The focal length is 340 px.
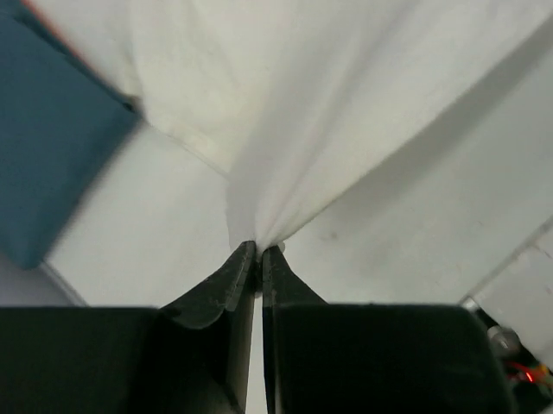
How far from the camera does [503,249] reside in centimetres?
32.6

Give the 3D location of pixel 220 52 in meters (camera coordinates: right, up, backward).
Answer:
(-0.058, 0.178, -0.373)

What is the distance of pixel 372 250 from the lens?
14.00 inches

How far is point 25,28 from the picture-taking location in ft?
1.18

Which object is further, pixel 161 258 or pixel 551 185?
pixel 161 258

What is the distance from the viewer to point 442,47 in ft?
1.07

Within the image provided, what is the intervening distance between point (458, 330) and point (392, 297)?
0.35 m

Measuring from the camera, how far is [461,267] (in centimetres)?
33.6

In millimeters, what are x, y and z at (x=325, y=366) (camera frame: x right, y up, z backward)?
(5, -15, -32)

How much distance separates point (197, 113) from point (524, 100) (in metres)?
0.33

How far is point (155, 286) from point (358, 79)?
33.6 centimetres

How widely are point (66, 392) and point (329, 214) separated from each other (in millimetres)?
344

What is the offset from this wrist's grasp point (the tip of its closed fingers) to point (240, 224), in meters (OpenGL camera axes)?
(-0.031, 0.003, -0.238)

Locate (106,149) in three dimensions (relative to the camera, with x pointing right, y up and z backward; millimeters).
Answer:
(-190, 72, -384)

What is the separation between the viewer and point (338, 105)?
34.7cm

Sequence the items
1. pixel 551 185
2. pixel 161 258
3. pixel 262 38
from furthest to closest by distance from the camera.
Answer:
pixel 161 258 → pixel 262 38 → pixel 551 185

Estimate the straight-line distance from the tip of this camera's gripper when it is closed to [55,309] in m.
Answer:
0.12

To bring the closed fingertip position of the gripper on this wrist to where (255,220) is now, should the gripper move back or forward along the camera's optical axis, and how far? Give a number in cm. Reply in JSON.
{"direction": "forward", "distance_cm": 23.3}

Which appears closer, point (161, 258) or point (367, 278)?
point (367, 278)

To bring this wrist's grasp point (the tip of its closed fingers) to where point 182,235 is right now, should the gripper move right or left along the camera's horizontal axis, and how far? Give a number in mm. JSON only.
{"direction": "left", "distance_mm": 103}

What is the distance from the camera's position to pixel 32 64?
0.37 meters

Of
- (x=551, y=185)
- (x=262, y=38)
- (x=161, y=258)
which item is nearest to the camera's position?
(x=551, y=185)

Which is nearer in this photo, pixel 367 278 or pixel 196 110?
pixel 367 278

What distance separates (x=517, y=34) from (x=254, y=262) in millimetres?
349

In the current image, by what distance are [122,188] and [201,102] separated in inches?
5.85

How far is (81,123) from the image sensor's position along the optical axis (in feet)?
1.22

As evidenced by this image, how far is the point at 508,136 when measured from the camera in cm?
31.8
